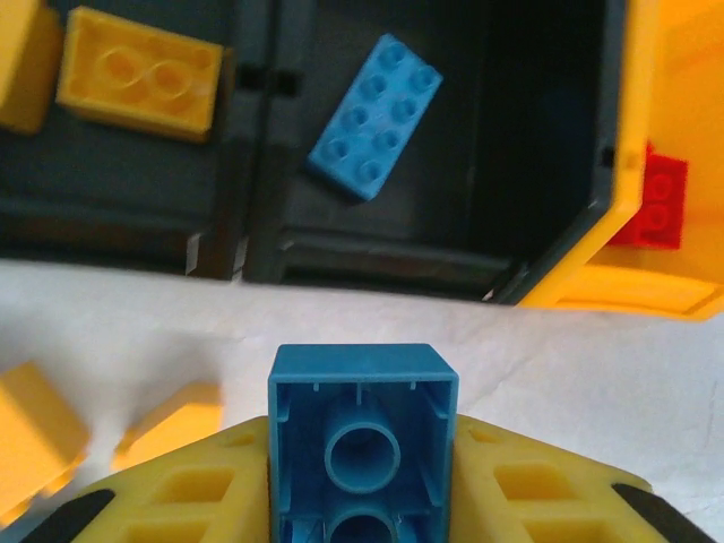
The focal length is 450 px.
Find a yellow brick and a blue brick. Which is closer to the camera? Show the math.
Yellow brick: at (141, 82), depth ≈ 15.7 cm
Blue brick: at (376, 117), depth ≈ 18.5 cm
Comparison: 15.7 < 18.5
Closer to the camera: yellow brick
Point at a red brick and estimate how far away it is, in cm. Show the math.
Position in the image: (656, 204)
Edges: (642, 247), (678, 159)
Apparent span = √((678 - 642)² + (247 - 159)²) = 95 px
Physical span ≈ 5.1 cm
Distance = focal length × physical span / apparent span = 450 × 5.1 / 95 = 24.2 cm
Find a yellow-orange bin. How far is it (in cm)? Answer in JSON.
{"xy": [679, 68], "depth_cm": 24.2}
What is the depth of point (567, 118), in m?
0.17
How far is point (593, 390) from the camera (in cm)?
25.2
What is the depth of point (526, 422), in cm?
23.9
